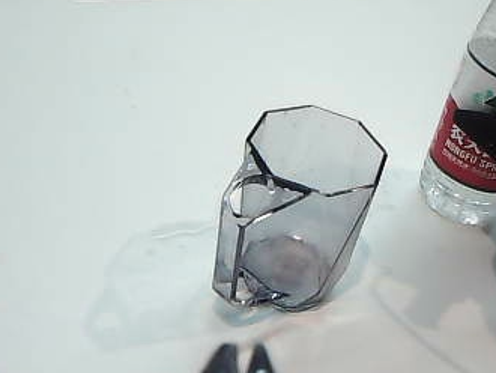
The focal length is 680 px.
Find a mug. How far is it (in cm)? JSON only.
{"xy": [296, 209], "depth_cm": 35.3}
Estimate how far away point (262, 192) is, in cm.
35.1
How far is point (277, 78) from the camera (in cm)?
62.1
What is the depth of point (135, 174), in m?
0.481
